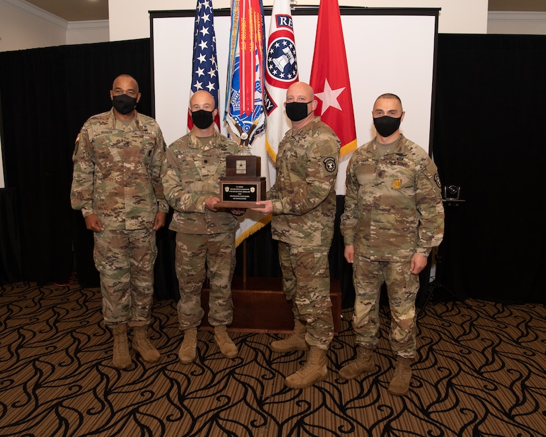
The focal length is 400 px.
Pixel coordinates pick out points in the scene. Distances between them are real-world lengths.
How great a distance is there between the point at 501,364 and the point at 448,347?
13.4 inches

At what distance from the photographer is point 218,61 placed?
3.26 meters

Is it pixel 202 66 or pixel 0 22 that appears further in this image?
pixel 0 22

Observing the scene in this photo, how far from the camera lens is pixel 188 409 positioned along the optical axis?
6.83 feet

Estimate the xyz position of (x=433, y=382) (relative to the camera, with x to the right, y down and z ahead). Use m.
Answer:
(0.96, 0.98, 2.36)

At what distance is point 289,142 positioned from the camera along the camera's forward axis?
93.7 inches

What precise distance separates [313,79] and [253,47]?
50 cm

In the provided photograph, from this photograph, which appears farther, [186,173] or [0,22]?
[0,22]

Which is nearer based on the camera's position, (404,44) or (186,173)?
(186,173)

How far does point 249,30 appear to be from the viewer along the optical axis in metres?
2.91

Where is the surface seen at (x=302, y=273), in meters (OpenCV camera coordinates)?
(0.18, 0.33, 2.35)

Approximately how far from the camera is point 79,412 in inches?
81.0

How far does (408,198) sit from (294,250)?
2.34 feet

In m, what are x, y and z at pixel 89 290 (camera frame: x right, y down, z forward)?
(-1.86, 0.73, 4.02)

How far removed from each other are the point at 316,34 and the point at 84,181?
79.7 inches

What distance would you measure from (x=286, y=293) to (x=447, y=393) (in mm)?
1120

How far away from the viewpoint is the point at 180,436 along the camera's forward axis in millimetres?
1882

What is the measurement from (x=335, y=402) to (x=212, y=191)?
1427mm

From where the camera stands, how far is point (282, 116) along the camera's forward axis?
9.41 feet

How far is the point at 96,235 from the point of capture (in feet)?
8.23

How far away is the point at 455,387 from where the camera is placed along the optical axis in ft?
7.60

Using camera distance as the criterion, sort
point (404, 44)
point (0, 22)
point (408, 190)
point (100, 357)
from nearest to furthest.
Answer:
point (408, 190) → point (100, 357) → point (404, 44) → point (0, 22)

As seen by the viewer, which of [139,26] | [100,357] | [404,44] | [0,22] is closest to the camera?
[100,357]
